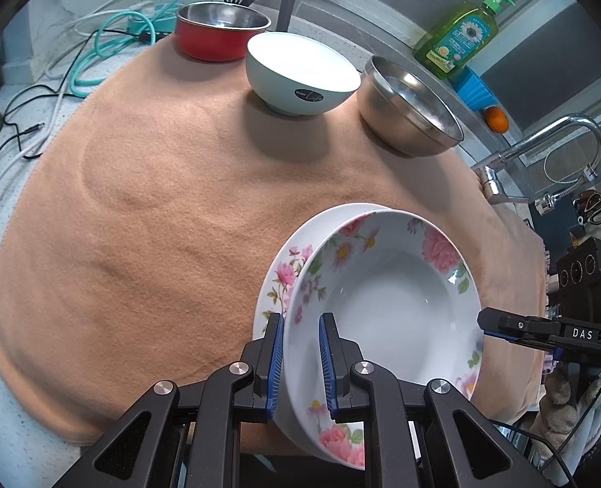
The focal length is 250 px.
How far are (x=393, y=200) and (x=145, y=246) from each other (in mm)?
223

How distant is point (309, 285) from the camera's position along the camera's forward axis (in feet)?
0.421

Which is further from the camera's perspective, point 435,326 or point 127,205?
point 435,326

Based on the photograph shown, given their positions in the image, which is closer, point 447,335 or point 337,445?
point 337,445

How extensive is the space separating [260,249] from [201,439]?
0.436 ft

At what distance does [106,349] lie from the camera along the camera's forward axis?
0.109m

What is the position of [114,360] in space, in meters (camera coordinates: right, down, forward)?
(-0.116, 0.070, 0.109)

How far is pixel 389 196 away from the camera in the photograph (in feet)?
0.782

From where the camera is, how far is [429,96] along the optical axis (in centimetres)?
26.2

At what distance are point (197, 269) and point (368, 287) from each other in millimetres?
119

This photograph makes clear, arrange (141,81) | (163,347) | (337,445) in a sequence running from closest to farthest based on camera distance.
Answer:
(337,445)
(163,347)
(141,81)

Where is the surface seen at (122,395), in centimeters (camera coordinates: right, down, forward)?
(-11.1, 9.2, 10.3)

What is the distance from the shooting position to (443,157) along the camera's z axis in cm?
32.7

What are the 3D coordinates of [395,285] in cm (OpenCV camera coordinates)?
(7.4, 3.2, 18.3)

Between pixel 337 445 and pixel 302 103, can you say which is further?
pixel 302 103

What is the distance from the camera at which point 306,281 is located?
12.4 cm

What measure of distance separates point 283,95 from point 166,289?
0.166 m

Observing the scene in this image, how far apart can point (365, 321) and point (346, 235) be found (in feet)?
0.218

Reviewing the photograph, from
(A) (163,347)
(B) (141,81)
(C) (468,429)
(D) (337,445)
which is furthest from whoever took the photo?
(B) (141,81)

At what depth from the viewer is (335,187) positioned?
21.2 centimetres

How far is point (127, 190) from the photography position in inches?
5.65

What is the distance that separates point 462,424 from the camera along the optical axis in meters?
0.048

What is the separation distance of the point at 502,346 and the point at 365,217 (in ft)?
1.145
